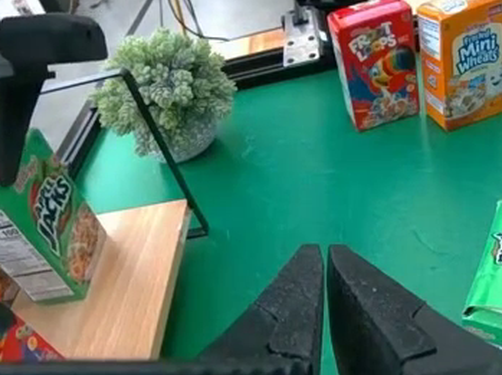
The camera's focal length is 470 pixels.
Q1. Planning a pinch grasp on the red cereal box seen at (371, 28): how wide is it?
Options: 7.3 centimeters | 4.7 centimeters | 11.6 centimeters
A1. 7.3 centimeters

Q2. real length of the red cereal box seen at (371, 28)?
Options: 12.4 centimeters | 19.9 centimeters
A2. 12.4 centimeters

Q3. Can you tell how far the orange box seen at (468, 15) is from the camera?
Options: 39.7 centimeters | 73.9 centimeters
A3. 39.7 centimeters

